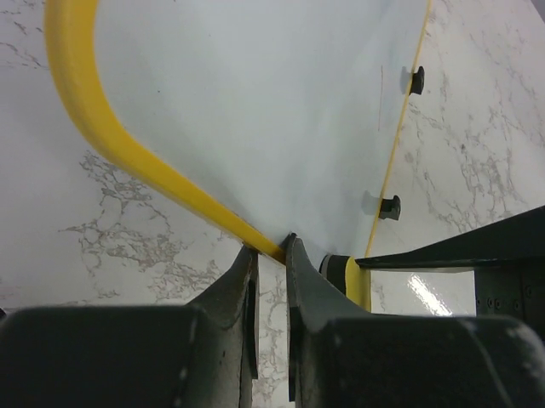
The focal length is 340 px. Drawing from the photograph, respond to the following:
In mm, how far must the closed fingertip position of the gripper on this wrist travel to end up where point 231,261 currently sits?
120

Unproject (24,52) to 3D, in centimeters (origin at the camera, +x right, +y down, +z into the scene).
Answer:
(-16.9, -10.2, 22.0)

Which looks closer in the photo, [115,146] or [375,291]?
[115,146]

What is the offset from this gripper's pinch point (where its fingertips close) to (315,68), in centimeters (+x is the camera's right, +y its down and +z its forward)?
(1.9, -8.1, 0.4)

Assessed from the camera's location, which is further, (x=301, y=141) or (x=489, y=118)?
(x=489, y=118)

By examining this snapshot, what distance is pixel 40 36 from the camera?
225mm

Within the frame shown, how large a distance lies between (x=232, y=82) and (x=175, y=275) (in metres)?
0.18

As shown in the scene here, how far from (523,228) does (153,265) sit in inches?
8.59

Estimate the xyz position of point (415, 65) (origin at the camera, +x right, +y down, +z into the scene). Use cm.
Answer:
(15.6, -15.7, 37.3)

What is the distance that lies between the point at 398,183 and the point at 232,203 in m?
0.29

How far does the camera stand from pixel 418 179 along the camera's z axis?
0.37 metres

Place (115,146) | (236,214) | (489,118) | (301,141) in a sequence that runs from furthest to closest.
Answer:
(489,118), (301,141), (236,214), (115,146)

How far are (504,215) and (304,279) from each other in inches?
16.92

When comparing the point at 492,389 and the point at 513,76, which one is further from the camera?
the point at 513,76

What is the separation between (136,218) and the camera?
23.6 centimetres

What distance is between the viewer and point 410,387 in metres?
0.03

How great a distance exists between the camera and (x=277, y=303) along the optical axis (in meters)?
0.27

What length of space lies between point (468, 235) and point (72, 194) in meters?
0.24

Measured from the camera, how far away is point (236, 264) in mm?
115

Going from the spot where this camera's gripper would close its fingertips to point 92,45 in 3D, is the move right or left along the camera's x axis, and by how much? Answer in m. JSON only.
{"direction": "left", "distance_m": 0.031}

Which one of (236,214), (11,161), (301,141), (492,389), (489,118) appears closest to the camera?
(492,389)

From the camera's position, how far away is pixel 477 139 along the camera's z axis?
16.68 inches

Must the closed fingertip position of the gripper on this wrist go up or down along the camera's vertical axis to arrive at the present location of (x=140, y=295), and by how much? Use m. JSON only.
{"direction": "down", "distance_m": 0.044}

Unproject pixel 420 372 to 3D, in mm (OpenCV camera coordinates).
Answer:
(14, 16, 31)

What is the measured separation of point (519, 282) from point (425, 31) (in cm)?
35.4

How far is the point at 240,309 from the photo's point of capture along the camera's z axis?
0.254 ft

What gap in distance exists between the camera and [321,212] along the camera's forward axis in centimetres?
17.3
